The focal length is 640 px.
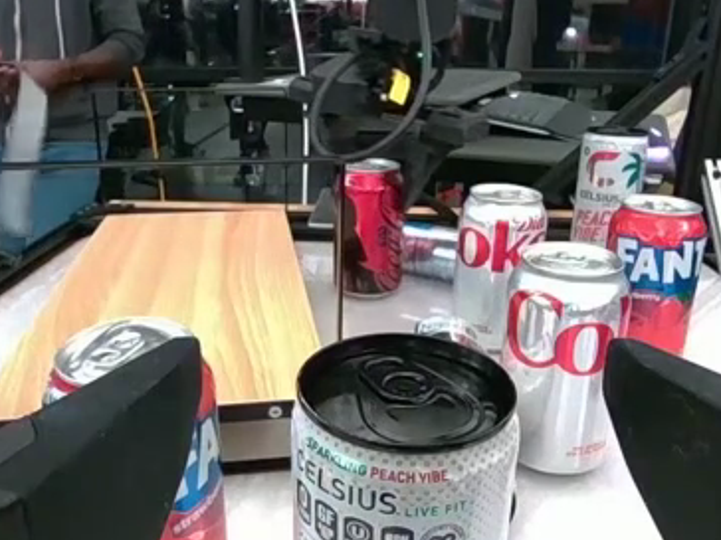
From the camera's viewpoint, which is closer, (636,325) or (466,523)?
(466,523)

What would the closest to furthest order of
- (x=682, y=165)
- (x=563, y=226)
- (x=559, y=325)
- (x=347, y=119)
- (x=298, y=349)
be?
(x=559, y=325) < (x=298, y=349) < (x=347, y=119) < (x=682, y=165) < (x=563, y=226)

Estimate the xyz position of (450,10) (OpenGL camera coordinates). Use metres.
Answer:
(0.063, 0.181, -0.444)

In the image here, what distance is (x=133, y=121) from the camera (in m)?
2.287

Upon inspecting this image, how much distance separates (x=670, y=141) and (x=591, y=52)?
2.999 meters

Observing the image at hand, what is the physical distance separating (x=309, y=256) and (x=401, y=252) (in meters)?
0.138

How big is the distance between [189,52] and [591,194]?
10.349 feet

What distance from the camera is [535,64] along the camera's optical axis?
346.2 cm

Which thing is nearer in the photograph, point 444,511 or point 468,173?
point 444,511

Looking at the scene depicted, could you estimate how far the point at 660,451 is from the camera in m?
0.092

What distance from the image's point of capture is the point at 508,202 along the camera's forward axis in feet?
1.535

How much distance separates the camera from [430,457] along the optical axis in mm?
136

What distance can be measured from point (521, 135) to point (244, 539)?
906 millimetres

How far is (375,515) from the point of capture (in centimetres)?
14.0

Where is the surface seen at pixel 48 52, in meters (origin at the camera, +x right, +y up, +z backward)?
(-0.766, 0.535, -1.528)

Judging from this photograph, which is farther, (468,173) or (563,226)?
(468,173)

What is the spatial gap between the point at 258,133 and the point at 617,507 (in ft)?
3.325

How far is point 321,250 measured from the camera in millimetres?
725

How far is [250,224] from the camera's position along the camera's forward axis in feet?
2.169

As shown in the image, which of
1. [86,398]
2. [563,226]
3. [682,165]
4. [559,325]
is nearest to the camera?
[86,398]

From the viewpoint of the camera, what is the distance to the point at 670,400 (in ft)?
0.293

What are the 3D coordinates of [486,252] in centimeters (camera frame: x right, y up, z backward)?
(9.1, 1.3, -47.0)

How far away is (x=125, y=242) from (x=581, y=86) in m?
3.219
